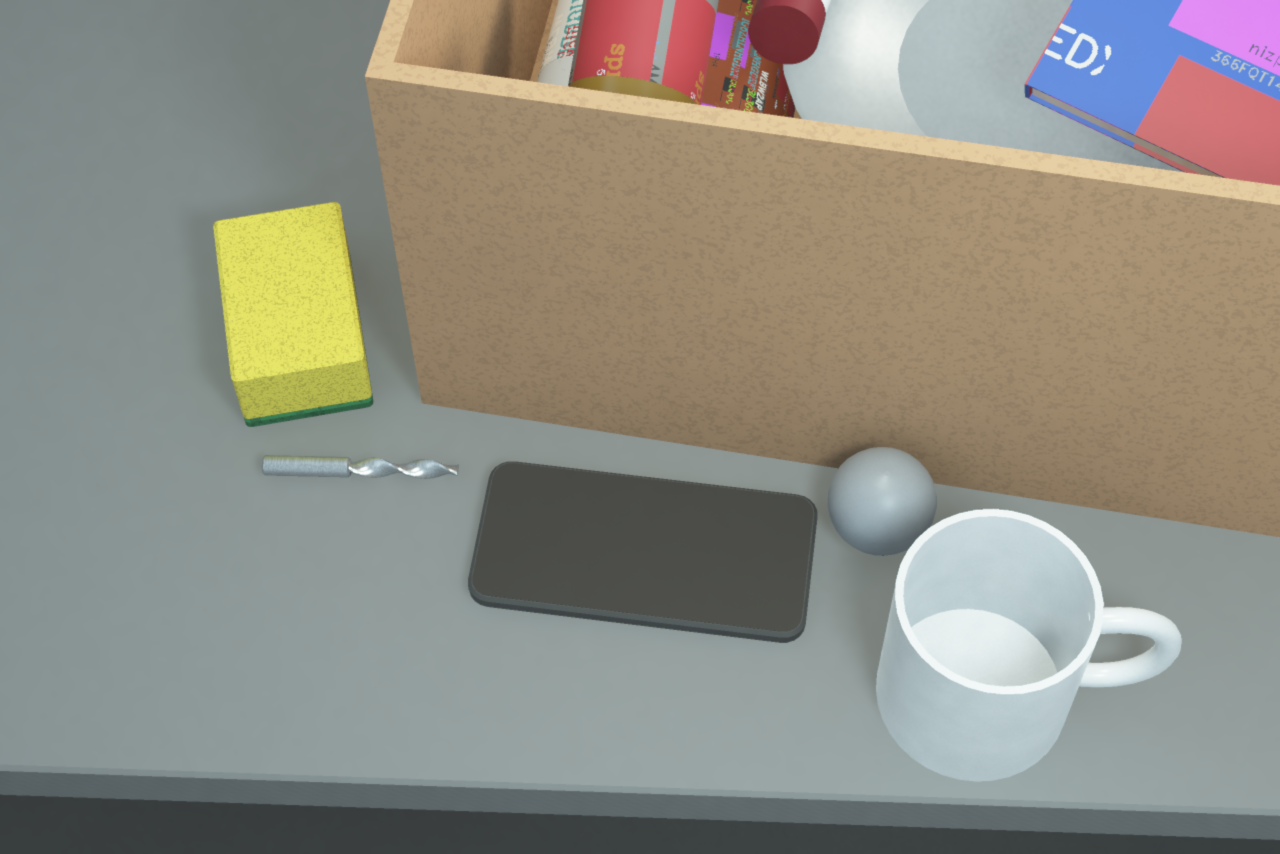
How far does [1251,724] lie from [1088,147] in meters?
0.259

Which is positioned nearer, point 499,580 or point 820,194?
point 820,194

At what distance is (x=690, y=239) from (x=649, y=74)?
0.072 metres

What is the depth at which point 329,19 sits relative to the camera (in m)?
1.078

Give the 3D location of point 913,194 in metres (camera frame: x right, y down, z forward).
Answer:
(0.099, -0.084, 0.767)

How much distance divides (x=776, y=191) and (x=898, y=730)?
0.230 m

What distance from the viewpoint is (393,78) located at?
2.520ft

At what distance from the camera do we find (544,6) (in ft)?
3.476

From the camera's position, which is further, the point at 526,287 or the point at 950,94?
the point at 950,94

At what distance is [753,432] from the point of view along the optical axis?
0.924m

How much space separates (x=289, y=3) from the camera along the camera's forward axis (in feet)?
3.556

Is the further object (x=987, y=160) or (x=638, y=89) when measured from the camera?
(x=638, y=89)

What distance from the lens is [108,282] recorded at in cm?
99.2

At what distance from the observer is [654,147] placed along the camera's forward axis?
772 millimetres

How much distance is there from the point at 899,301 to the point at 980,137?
152mm

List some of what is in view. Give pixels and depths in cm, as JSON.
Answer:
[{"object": "mug", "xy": [1003, 633], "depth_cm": 88.8}]

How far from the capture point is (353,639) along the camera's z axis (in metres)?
0.893

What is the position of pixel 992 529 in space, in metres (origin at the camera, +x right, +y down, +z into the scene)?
(0.139, 0.040, 0.836)
